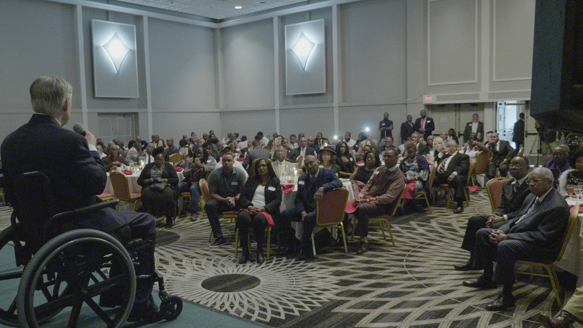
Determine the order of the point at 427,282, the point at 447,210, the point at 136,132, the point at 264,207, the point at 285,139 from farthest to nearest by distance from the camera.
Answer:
the point at 136,132 > the point at 285,139 > the point at 447,210 > the point at 264,207 > the point at 427,282

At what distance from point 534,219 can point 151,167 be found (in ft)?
18.5

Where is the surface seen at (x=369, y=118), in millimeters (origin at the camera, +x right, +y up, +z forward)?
(2638, 1550, 16726)

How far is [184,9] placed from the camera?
58.7 feet

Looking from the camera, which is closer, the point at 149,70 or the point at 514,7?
the point at 514,7

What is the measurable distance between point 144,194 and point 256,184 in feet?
7.82

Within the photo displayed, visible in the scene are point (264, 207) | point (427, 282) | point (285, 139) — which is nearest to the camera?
point (427, 282)

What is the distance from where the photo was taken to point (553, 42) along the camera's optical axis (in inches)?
38.3

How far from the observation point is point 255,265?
5278mm

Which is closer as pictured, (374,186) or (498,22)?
(374,186)

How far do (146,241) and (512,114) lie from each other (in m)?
13.8

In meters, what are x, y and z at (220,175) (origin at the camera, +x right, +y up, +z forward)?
(-0.93, -0.15, 6.38)

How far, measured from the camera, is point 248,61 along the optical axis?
19329 millimetres

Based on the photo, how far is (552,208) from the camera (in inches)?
150

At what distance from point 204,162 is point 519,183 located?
18.7 feet

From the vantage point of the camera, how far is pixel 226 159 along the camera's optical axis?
630cm

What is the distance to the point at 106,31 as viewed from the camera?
1596cm

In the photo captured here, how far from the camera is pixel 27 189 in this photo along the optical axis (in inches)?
93.6

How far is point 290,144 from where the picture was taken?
14892 millimetres

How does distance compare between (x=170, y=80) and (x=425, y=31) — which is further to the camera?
(x=170, y=80)

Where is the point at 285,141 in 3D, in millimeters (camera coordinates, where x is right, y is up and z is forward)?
(-158, 548, 12155)

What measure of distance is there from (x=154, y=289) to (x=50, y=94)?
2121 millimetres

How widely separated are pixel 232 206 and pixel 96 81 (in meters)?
11.6
